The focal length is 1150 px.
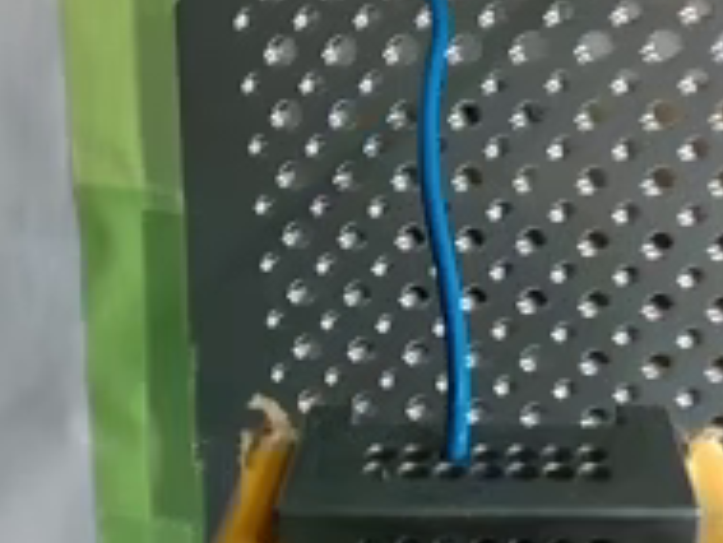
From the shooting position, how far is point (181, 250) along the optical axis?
0.404m

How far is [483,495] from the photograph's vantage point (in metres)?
0.110

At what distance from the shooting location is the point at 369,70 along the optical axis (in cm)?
36.6

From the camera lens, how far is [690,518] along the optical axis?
0.346 ft

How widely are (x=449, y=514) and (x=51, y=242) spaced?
339 millimetres

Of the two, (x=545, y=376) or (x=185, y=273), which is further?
(x=185, y=273)

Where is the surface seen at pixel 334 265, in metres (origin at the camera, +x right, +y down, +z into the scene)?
(-0.009, -0.002, 0.391)

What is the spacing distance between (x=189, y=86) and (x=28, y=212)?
0.269 feet

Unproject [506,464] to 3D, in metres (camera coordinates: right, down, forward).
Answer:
(0.015, 0.020, 0.115)

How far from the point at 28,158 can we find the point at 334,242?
0.115 m

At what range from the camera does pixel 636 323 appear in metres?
0.359

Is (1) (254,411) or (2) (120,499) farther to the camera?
(2) (120,499)

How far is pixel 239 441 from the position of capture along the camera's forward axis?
41.7cm

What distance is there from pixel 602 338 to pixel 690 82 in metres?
0.085

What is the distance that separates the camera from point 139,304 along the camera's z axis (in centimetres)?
41.5

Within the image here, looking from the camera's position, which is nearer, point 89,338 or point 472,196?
point 472,196

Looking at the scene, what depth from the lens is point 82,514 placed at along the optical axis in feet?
1.477
